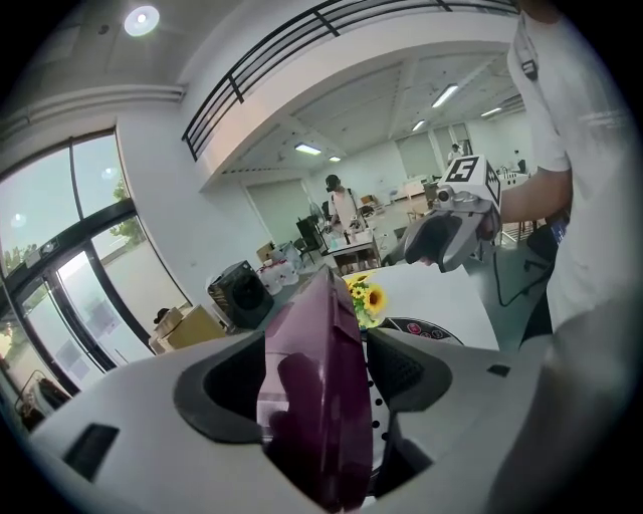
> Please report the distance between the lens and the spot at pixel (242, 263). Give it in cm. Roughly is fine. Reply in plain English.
The picture puts the spot at pixel (242, 263) at a depth of 206 cm.
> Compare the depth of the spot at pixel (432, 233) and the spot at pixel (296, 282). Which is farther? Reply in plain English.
Depth comparison of the spot at pixel (432, 233) and the spot at pixel (296, 282): the farther is the spot at pixel (296, 282).
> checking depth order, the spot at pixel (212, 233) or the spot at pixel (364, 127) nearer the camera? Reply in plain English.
Weighing the spot at pixel (212, 233) against the spot at pixel (364, 127) for camera distance, the nearer is the spot at pixel (212, 233).
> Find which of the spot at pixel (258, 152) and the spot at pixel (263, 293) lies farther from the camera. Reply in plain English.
Between the spot at pixel (263, 293) and the spot at pixel (258, 152), the one that lies farther from the camera is the spot at pixel (258, 152).
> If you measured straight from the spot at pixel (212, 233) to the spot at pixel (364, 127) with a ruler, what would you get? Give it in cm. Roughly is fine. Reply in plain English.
A straight line from the spot at pixel (212, 233) to the spot at pixel (364, 127) would be 454 cm long.
